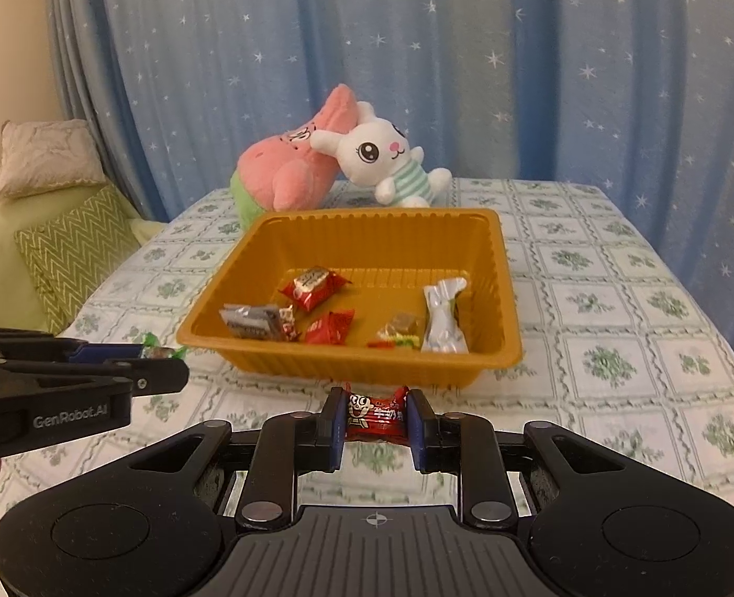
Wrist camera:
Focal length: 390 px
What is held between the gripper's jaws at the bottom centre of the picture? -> It is a small item in a shiny red wrapper, which looks like a wrapped candy.
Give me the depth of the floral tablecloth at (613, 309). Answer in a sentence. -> Measured from the camera, the floral tablecloth at (613, 309) is 14.0 inches away.
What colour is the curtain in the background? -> The curtain is blue with a pattern of pale stars.
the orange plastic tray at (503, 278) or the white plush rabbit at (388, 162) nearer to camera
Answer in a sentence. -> Depth-wise, of the orange plastic tray at (503, 278) and the white plush rabbit at (388, 162), the nearer is the orange plastic tray.
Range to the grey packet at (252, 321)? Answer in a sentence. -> The grey packet at (252, 321) has a depth from the camera of 11.2 inches.
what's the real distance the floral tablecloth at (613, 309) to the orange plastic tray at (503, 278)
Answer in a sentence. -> The estimated distance from the orange plastic tray at (503, 278) to the floral tablecloth at (613, 309) is 6.0 inches.
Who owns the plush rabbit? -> I can't tell from the photo who owns the plush rabbit.
